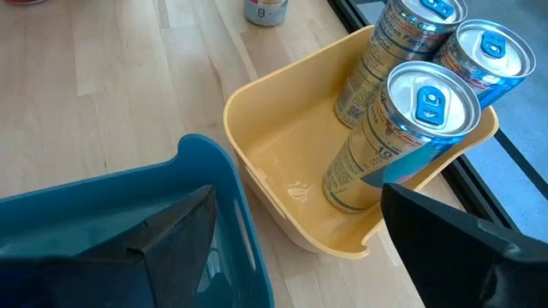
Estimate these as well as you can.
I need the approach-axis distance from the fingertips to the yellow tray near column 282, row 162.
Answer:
Still 155 millimeters.
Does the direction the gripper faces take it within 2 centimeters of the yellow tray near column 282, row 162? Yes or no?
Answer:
no
